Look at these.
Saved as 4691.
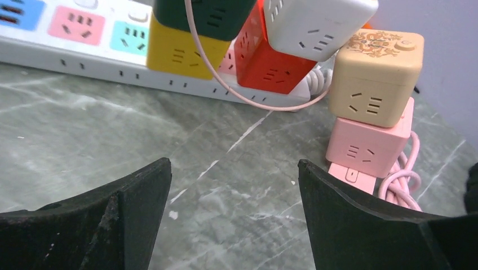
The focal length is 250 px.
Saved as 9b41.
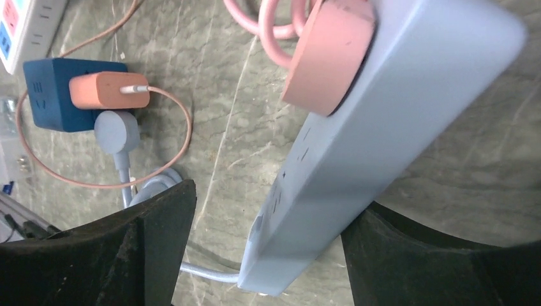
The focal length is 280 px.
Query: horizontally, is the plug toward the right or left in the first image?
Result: right
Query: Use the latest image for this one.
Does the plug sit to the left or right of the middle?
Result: left
